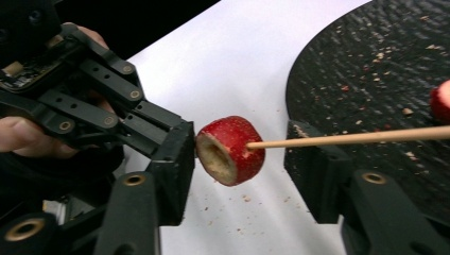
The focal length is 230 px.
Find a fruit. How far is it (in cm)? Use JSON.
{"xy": [230, 149], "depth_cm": 8.4}
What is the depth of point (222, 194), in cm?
17.4
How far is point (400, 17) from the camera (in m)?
0.19
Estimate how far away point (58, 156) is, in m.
0.18
